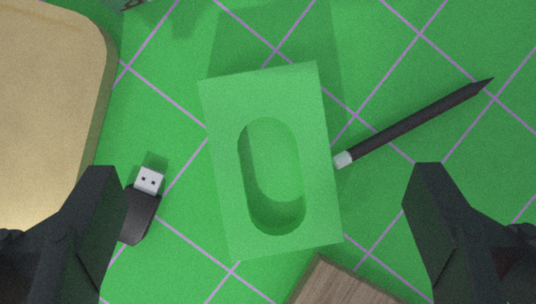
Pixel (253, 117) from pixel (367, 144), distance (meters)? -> 0.066
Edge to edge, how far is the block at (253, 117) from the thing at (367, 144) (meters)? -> 0.005
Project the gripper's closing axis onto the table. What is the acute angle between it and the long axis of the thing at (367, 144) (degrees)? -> 28
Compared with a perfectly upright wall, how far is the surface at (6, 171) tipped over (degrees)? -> 90
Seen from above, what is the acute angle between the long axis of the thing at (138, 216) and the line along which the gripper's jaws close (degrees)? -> 66
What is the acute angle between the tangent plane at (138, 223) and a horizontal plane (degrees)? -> 0
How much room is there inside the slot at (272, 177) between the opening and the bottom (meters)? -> 0.012
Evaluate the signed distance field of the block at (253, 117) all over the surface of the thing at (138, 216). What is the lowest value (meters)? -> 0.028
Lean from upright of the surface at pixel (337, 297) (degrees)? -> 90
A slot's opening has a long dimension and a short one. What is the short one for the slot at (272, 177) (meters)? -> 0.027
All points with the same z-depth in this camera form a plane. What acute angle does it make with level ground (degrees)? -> 6
